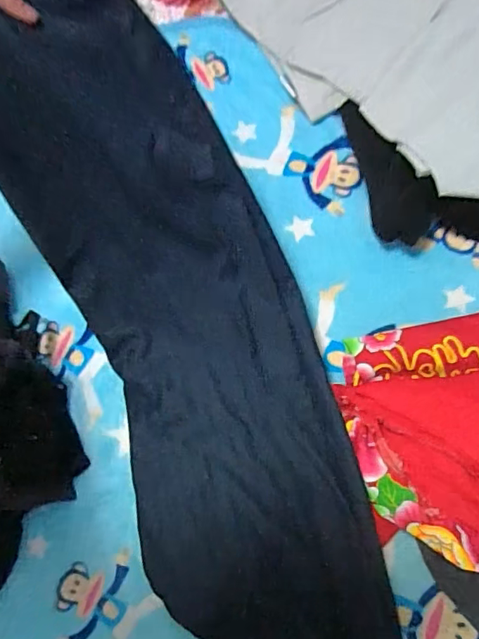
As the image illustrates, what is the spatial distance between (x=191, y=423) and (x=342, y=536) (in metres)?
0.225

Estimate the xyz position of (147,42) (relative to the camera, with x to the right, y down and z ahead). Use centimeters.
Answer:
(-8.0, -25.3, 53.4)

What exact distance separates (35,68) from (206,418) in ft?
1.253

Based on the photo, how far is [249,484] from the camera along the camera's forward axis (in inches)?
23.53

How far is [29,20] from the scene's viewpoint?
1.630 feet

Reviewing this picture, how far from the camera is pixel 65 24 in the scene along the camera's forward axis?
51.1 centimetres

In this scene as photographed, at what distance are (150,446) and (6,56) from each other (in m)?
0.411

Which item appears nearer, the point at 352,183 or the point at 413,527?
the point at 413,527

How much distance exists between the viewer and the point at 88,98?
1.736 ft

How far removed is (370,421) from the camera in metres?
0.563

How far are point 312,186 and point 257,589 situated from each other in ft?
1.780

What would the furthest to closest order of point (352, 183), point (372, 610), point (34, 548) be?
point (352, 183) → point (34, 548) → point (372, 610)

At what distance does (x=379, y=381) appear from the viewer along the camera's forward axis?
1.968 feet

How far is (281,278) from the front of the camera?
612mm

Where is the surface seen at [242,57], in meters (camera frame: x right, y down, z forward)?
(0.015, -0.401, 0.867)

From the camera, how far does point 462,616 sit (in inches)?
20.88

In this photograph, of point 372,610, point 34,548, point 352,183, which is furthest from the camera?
point 352,183

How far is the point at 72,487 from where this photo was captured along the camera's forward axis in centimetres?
66.4

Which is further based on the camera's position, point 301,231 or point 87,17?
point 301,231

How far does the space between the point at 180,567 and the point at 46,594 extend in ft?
0.584

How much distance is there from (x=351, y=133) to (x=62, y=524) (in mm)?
666

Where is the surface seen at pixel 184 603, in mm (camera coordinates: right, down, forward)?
(-61, 333, 568)
